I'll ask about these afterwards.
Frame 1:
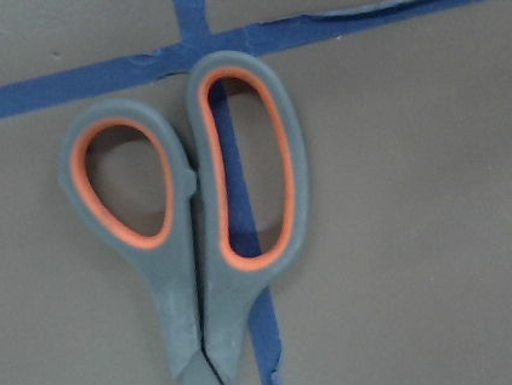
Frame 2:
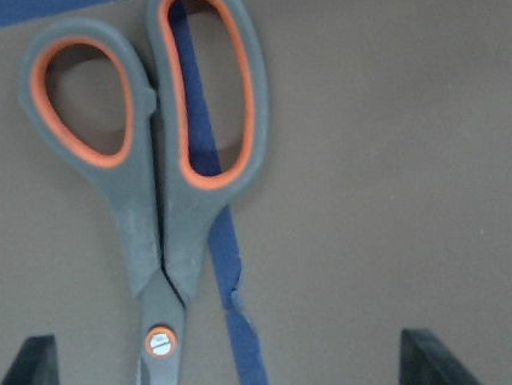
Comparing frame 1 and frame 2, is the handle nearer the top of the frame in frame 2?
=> Yes.
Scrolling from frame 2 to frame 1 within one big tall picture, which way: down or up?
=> Up.
